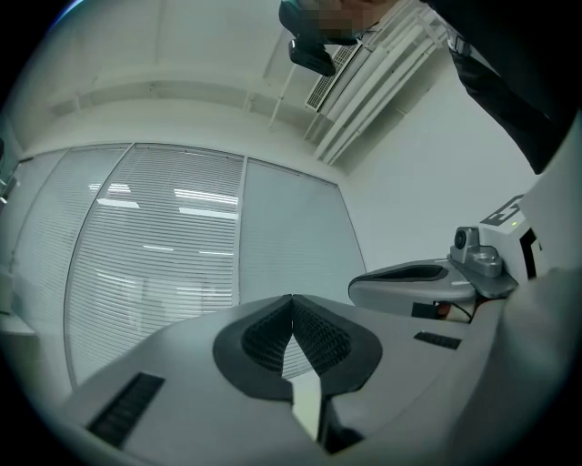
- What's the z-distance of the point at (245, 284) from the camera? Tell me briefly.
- Close to 29 inches.
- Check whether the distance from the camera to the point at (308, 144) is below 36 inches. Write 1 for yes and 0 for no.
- 0
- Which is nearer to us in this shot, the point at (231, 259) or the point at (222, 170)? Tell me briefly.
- Looks like the point at (231, 259).
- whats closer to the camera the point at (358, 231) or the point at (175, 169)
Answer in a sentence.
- I'd say the point at (175, 169).
